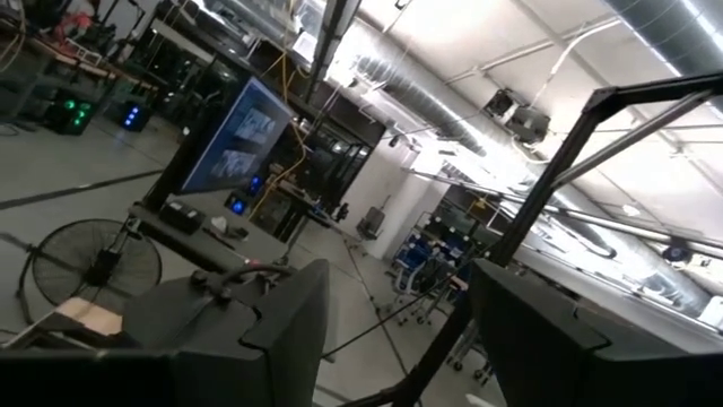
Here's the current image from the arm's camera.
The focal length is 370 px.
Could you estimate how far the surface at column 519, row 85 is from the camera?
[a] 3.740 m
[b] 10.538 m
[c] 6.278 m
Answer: [a]
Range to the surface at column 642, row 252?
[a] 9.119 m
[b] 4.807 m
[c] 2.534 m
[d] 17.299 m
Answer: [b]
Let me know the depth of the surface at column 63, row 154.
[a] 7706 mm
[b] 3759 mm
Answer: [b]
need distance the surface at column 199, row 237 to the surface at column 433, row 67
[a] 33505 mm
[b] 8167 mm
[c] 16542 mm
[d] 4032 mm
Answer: [d]
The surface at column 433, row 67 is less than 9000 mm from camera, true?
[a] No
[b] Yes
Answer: [b]
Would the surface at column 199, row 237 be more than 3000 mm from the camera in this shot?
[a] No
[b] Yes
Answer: [a]
